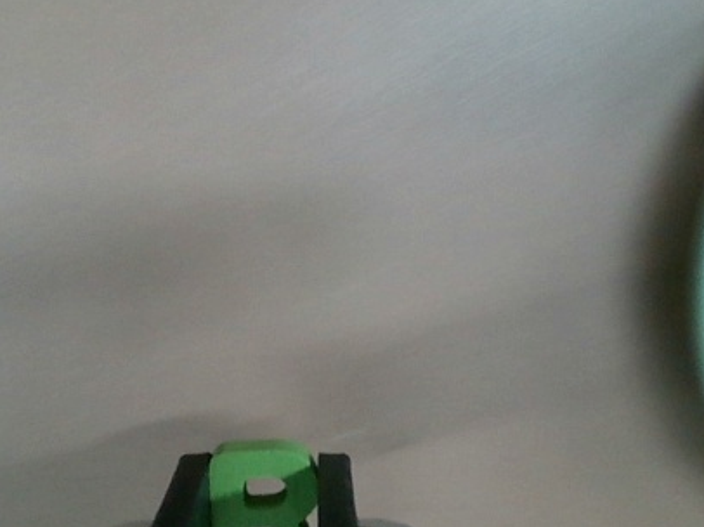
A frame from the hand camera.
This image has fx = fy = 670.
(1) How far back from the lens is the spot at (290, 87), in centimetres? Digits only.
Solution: 18.9
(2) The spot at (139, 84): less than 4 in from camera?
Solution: No.
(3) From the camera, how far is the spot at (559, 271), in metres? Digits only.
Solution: 0.208
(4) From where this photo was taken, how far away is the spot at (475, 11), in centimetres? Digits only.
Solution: 19.2
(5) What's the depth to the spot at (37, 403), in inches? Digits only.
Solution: 7.6
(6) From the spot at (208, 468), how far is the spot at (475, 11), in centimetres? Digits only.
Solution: 14.3
